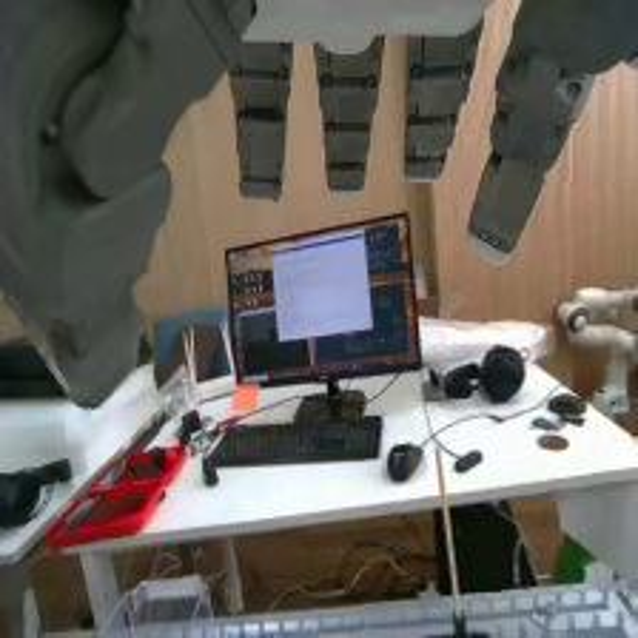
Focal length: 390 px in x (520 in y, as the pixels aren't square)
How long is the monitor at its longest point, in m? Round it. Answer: 0.52m
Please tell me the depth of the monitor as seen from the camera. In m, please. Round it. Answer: 1.08m
